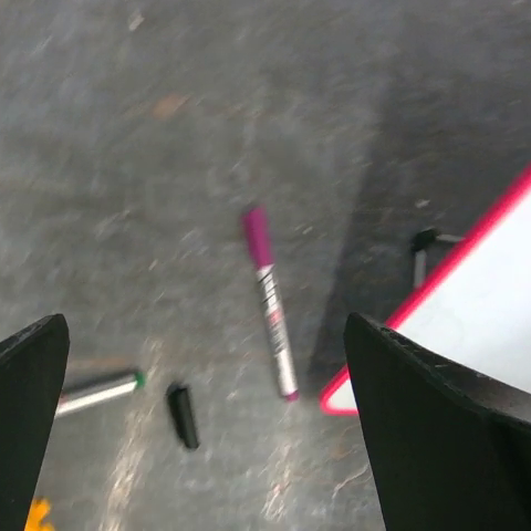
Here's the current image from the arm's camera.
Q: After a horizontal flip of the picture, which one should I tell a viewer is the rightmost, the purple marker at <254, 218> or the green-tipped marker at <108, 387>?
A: The green-tipped marker
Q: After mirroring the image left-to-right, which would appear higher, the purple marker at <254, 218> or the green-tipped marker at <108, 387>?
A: The purple marker
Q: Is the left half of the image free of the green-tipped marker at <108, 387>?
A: No
